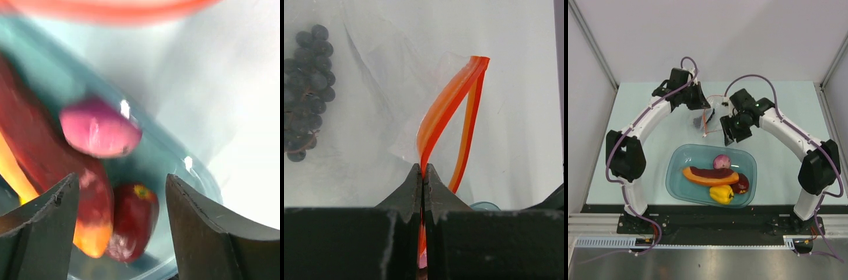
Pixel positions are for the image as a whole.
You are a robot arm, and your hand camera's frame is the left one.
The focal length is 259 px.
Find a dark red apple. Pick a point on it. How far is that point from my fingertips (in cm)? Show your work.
Where the fingertips would meet: pixel (120, 176), depth ≈ 14.9 cm
Dark red apple: pixel (132, 220), depth ≈ 26.8 cm
Ahead = object depth - fingertip depth = 26.8 - 14.9 = 11.9 cm
Right of the fingertips ≈ 1.1 cm
Down from the fingertips ≈ 6.0 cm
Distance = √(ahead² + right² + down²) = √(11.9² + 1.1² + 6.0²) = 13.4 cm
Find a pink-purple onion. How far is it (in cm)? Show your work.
Position in the image: (99, 129)
Edge pixels: (66, 108), (128, 152)
Apparent span = √((128 - 66)² + (152 - 108)²) = 76 px
True span ≈ 6.8 cm
Depth = focal length · true span / apparent span = 259 · 6.8 / 76 = 23.2 cm
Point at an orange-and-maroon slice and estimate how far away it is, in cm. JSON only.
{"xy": [22, 135], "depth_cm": 26.8}
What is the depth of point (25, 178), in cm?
26.8
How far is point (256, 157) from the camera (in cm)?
27.2
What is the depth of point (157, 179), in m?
0.310
